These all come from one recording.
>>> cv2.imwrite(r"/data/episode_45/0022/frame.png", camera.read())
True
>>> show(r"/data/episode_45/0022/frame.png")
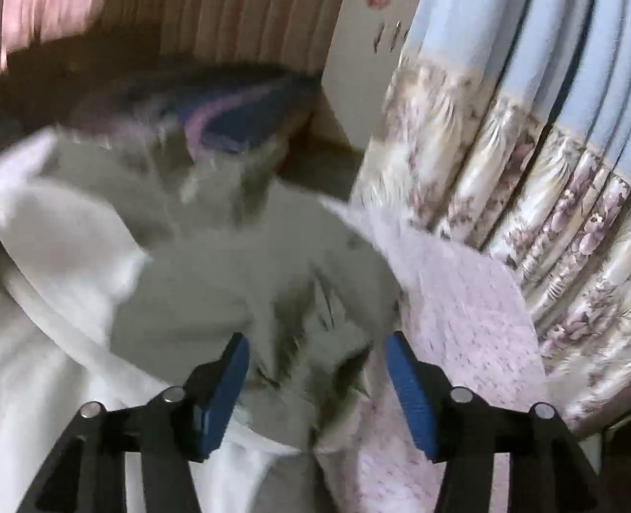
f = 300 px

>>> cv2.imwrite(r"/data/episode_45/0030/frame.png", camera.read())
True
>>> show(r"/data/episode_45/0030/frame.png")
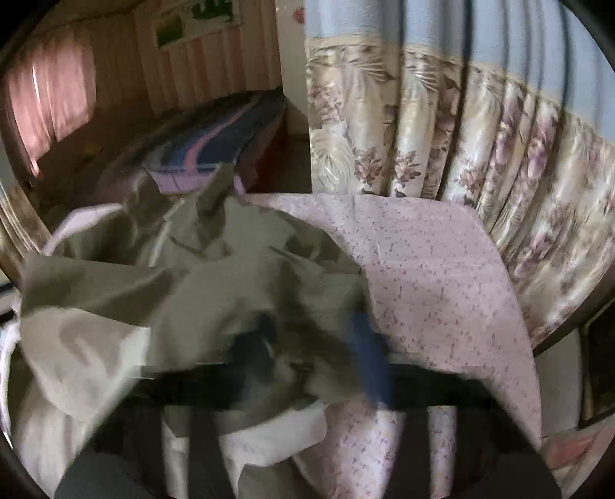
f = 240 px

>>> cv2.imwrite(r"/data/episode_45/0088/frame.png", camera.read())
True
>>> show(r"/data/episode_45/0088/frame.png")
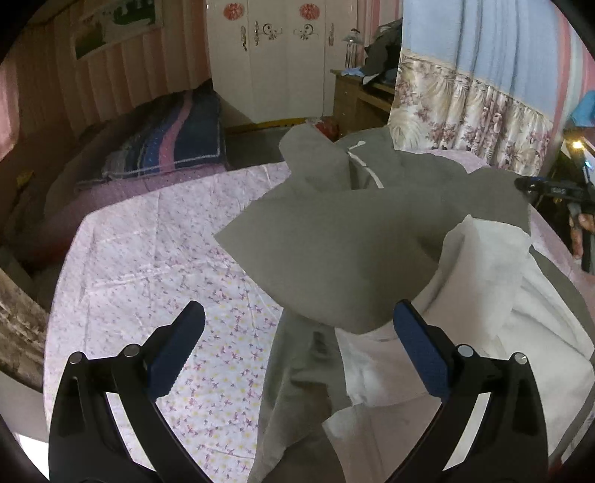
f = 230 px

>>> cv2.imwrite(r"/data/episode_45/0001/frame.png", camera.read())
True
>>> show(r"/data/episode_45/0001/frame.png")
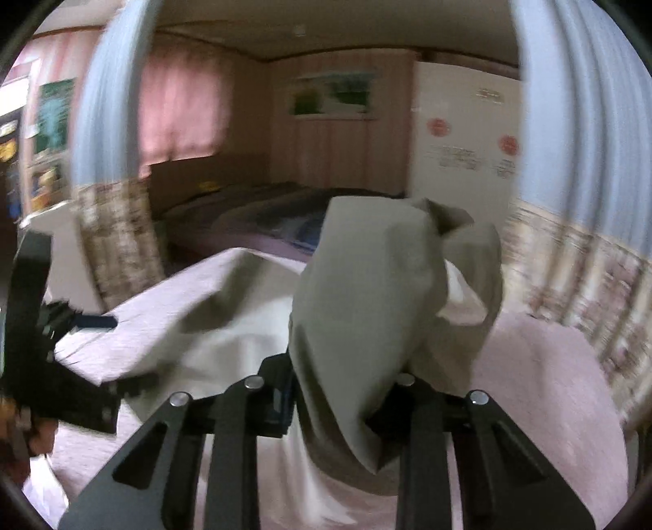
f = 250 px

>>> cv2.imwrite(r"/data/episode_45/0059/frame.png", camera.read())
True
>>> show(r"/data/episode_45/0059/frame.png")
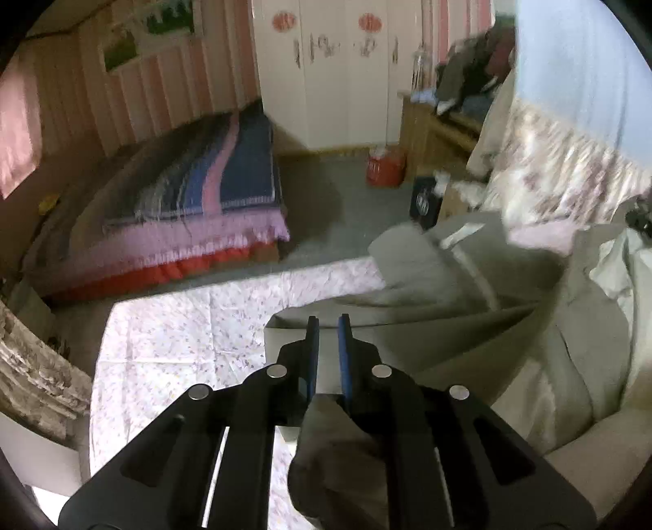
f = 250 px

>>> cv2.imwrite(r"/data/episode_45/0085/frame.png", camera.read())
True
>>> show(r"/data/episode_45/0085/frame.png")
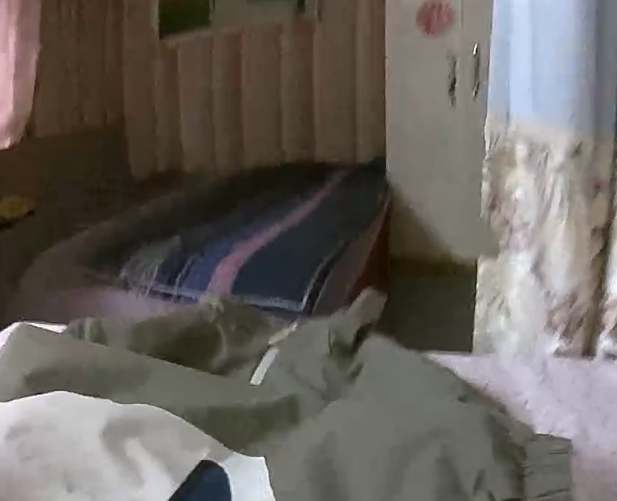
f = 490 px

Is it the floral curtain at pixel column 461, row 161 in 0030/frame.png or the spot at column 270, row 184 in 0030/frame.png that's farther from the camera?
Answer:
The spot at column 270, row 184 in 0030/frame.png, it's more distant.
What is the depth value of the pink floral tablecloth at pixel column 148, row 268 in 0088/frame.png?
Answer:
Its depth is about 24.5 cm.
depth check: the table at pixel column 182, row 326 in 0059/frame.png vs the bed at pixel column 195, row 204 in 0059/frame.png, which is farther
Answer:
The farther one is the bed.
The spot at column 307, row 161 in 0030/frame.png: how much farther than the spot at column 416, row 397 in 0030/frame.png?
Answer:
About 192.6 cm.
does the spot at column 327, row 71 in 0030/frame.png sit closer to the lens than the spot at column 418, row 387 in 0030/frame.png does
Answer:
No
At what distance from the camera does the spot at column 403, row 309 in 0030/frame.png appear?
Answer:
Somewhere near 21.5 cm.
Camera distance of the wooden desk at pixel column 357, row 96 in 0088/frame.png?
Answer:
About 144.3 cm from the camera.
